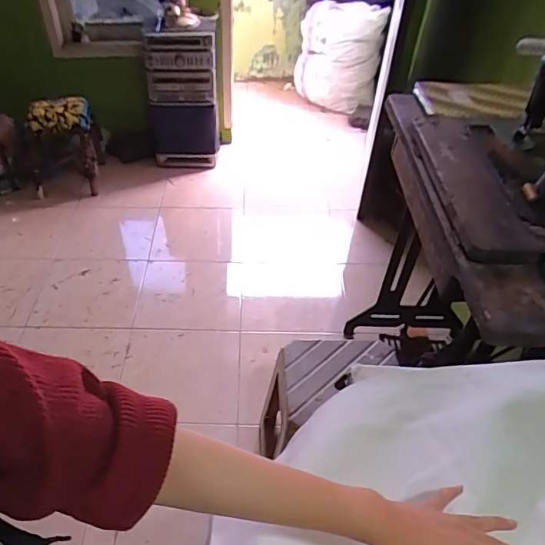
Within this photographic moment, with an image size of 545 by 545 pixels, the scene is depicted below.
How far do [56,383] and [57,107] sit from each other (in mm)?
2150

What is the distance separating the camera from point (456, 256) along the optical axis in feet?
2.77

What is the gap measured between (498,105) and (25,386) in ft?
4.05

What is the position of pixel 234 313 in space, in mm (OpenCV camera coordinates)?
(-150, 169, 1729)

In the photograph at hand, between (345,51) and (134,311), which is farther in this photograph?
(345,51)

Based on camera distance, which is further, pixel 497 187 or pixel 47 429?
pixel 497 187

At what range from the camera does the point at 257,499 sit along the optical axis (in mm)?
349

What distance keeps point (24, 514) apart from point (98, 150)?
2.44m

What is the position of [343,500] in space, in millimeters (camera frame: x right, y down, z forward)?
(61, 196, 373)

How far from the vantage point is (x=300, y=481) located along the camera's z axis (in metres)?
0.37

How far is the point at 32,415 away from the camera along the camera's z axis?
22.5 cm

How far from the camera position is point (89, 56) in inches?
94.93

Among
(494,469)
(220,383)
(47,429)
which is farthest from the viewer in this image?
(220,383)

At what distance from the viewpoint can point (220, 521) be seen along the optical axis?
0.52 m

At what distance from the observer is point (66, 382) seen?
262mm

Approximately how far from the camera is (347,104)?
280.5cm

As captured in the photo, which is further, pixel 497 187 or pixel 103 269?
pixel 103 269

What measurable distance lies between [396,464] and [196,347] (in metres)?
1.15

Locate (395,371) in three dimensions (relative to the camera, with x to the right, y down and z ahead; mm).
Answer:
(164, 142, 639)

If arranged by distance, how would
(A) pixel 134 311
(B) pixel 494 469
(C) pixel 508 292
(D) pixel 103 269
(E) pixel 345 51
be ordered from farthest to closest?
(E) pixel 345 51
(D) pixel 103 269
(A) pixel 134 311
(C) pixel 508 292
(B) pixel 494 469

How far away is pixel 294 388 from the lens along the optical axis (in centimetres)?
100.3

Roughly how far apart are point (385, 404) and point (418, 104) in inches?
34.07

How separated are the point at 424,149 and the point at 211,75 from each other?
4.794ft
